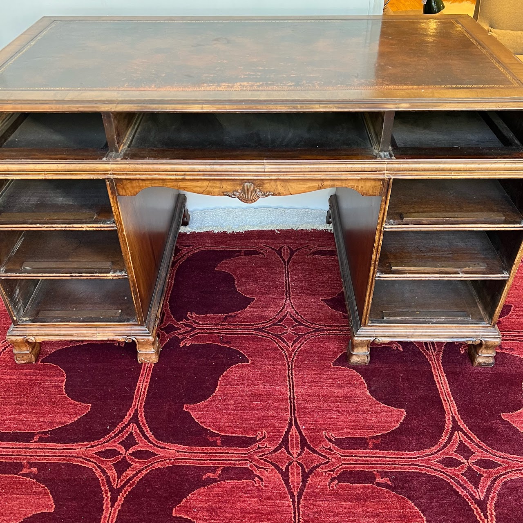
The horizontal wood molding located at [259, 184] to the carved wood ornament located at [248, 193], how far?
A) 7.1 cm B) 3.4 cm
B
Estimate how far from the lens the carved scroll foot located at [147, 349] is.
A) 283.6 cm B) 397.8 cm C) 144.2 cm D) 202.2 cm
D
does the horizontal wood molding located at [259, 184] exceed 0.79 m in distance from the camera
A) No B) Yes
B
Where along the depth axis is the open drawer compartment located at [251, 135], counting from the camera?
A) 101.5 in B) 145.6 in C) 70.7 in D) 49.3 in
C
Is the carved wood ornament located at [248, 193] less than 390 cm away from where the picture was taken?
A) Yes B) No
A
